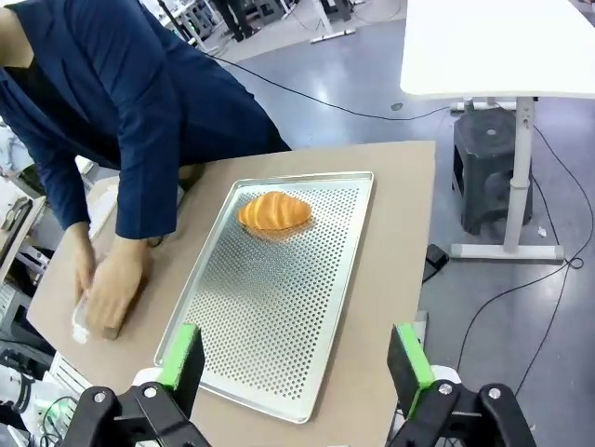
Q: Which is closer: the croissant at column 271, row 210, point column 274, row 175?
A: the croissant at column 271, row 210
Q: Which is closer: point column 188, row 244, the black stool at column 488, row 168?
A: point column 188, row 244
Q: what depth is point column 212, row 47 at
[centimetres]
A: ~432.5 cm
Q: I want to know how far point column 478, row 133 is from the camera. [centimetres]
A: ~109.6 cm
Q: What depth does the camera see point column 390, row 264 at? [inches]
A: ~18.2 in
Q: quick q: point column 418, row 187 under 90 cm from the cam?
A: yes
